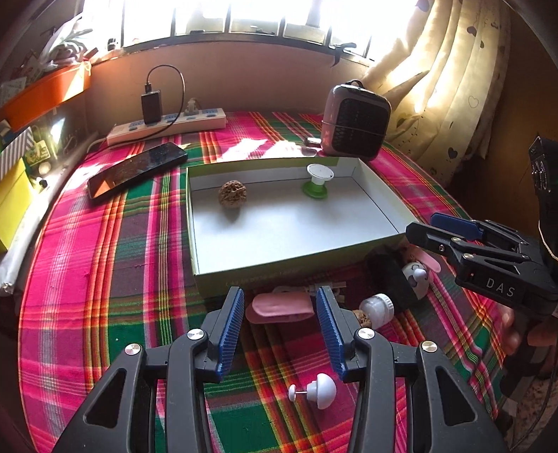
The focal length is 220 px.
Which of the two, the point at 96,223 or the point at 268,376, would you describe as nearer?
the point at 268,376

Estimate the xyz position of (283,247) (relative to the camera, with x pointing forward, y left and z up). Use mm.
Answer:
(209, -4, -20)

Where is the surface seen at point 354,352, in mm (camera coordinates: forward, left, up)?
(68, -28, -47)

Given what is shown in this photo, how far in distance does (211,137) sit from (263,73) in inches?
10.80

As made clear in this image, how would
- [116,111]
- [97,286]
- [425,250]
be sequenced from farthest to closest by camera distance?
[116,111] > [425,250] > [97,286]

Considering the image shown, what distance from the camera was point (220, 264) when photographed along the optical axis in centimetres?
18.4

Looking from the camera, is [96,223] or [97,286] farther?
[96,223]

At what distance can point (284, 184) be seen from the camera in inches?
11.06

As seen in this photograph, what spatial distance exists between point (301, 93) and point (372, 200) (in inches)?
16.92

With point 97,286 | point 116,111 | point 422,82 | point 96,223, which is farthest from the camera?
point 422,82

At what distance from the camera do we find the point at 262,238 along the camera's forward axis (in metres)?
0.213

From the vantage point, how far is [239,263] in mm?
188

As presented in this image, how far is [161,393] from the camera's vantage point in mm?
103

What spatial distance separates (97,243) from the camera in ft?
0.581

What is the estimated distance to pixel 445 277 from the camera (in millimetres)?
211

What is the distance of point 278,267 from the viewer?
0.517ft

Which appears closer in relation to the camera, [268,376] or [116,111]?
[268,376]

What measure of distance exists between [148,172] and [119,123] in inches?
14.09

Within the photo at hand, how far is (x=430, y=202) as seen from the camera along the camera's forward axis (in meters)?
0.332

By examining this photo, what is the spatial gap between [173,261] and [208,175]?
111mm

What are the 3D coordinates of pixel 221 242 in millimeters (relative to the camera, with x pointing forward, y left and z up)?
(202, 55, -15)

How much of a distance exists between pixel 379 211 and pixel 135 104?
0.603 meters

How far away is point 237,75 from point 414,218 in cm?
52.2
